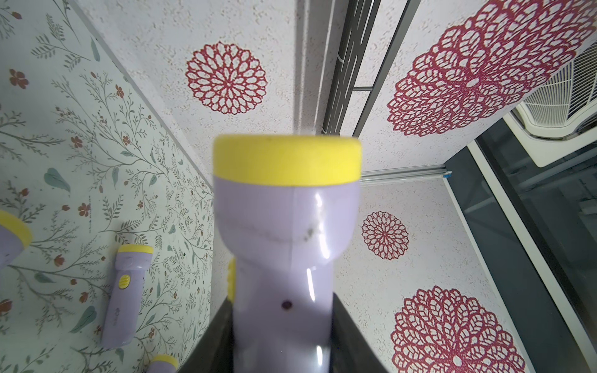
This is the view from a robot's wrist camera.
[request] Estimate depth: the spot at pixel (500, 34).
[reply] 40.4 cm
[request] Estimate depth: the spot at pixel (188, 46).
[reply] 36.9 cm
[request] Estimate depth: the spot at pixel (446, 45).
[reply] 41.4 cm
[request] Estimate depth: the spot at pixel (430, 238).
[reply] 77.8 cm
[request] Estimate depth: the spot at pixel (135, 240).
[reply] 34.3 cm
